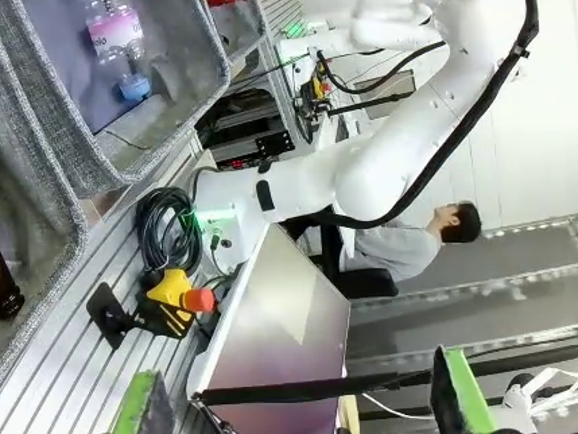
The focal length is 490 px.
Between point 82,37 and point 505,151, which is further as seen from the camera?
point 505,151

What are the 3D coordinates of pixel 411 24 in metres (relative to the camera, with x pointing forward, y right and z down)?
(1.886, 0.508, -0.802)

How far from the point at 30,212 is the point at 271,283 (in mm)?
782

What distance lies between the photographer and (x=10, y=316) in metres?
0.29

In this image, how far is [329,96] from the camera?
245.2 centimetres

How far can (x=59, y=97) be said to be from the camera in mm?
301

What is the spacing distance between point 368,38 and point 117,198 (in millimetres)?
1682

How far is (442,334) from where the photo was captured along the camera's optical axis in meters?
3.49

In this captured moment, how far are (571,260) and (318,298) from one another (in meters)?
3.16

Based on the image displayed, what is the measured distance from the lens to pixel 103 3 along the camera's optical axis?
1.642ft

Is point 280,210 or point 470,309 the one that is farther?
point 470,309

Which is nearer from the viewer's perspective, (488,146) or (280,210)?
(280,210)

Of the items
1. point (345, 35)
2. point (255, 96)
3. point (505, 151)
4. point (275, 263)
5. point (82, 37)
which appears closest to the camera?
point (82, 37)

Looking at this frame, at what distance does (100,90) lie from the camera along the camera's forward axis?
0.49m

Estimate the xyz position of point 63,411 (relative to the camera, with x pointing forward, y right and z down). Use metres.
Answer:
(0.512, -0.272, 0.232)

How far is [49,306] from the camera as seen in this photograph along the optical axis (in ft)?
0.90

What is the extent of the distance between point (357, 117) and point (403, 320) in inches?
66.23

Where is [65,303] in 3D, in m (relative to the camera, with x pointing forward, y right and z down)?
(0.569, -0.284, 0.108)

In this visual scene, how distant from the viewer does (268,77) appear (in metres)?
1.97

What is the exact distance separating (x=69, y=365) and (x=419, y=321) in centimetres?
346.7

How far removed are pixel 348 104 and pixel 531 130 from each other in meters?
1.61

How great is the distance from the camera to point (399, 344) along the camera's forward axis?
3.58 m

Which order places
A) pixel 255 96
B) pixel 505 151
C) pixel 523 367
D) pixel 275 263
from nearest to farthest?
pixel 523 367 → pixel 275 263 → pixel 255 96 → pixel 505 151
